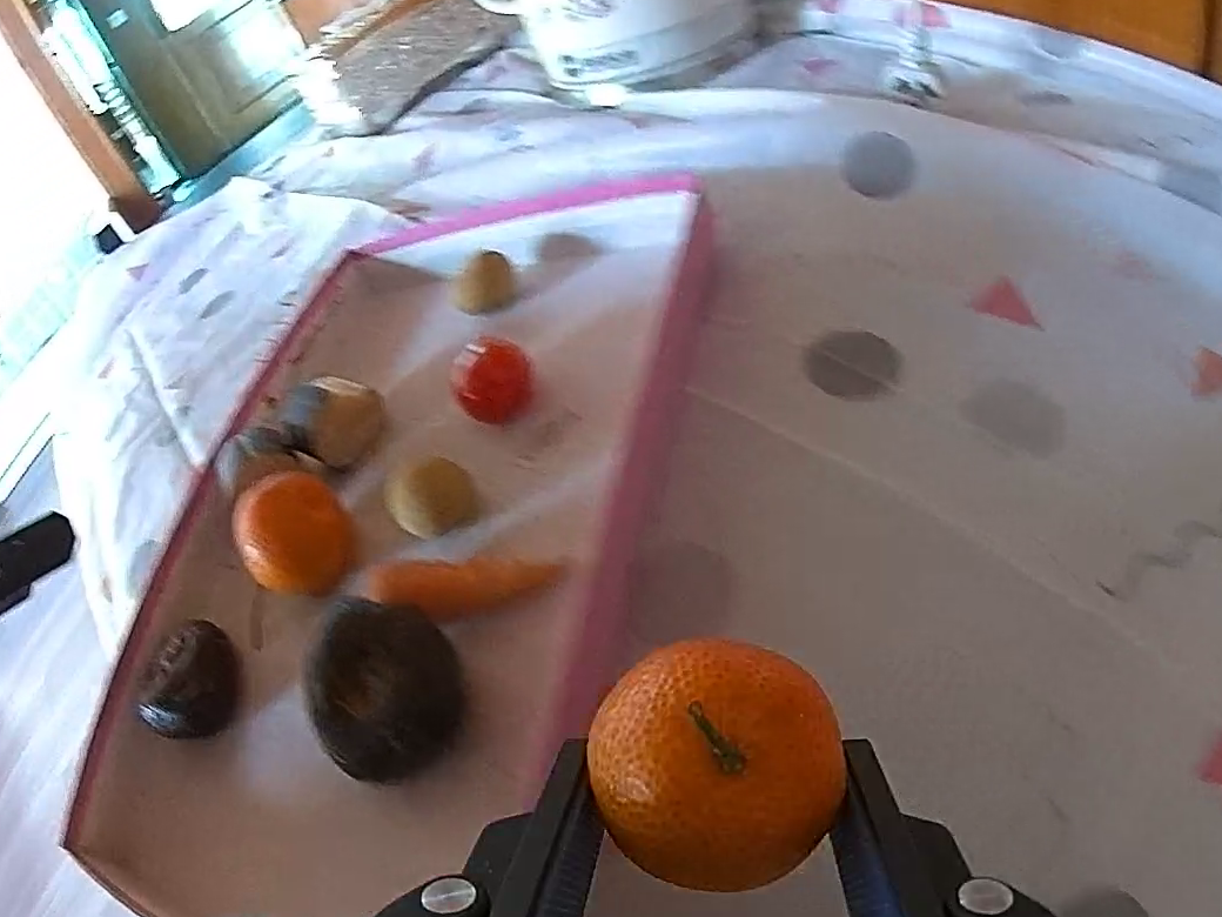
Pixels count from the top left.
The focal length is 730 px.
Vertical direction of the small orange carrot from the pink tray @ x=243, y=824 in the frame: up
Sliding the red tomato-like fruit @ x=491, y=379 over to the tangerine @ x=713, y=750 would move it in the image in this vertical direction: down.
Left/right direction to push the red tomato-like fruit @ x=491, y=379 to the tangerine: right.
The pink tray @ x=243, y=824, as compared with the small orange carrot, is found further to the left in the image.
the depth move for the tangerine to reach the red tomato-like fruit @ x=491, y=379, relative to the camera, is farther
